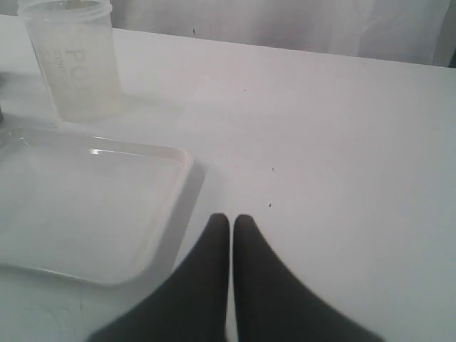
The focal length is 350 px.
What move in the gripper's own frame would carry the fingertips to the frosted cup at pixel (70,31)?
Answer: 174 mm to the left, 64 mm up, 321 mm forward
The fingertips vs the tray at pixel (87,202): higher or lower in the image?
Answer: Lower
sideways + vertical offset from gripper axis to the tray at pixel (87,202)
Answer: 136 mm to the left, 92 mm down
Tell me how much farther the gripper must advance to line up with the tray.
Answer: Approx. 209 mm
